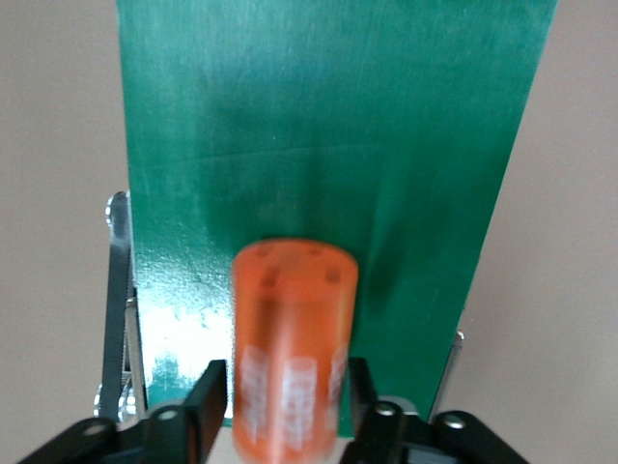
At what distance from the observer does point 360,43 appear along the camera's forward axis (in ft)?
0.414

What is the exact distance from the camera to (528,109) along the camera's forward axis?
0.204 m

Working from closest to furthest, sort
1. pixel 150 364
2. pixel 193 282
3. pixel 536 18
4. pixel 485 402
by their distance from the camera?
pixel 536 18, pixel 193 282, pixel 150 364, pixel 485 402

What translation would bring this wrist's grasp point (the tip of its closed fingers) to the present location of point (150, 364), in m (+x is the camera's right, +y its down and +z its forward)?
(-0.071, 0.003, 0.023)

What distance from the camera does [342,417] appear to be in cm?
19.7

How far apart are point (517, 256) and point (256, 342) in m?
0.189

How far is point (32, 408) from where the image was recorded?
0.292 meters

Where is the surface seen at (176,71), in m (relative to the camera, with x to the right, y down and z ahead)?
(-0.048, -0.058, 0.131)

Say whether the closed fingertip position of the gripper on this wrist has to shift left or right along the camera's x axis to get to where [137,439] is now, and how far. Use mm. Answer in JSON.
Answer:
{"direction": "left", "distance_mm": 41}

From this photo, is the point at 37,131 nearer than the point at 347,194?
No

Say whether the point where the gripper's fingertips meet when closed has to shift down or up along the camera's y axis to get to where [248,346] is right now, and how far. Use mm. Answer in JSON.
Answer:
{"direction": "up", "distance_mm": 25}

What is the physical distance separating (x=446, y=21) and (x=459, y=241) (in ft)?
0.265

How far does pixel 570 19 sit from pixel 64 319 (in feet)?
1.168

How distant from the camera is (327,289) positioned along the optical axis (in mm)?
121

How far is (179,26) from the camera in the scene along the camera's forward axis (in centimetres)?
12.5

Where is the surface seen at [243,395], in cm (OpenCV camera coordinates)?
(-2.4, 5.7, 13.3)

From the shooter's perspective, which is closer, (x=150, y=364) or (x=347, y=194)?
(x=347, y=194)

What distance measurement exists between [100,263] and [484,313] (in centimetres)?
25.8

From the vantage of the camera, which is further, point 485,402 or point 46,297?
point 485,402

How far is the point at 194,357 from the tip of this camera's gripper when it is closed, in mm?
51

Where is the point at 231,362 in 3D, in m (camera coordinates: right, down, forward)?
(-0.040, 0.062, 0.183)

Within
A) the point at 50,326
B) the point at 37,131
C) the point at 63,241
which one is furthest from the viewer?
the point at 50,326

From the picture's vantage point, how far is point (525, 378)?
0.272 m

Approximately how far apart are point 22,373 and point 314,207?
0.278m

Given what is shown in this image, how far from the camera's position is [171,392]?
0.640 ft

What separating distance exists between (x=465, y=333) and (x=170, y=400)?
0.629ft

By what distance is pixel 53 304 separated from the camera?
25.6 cm
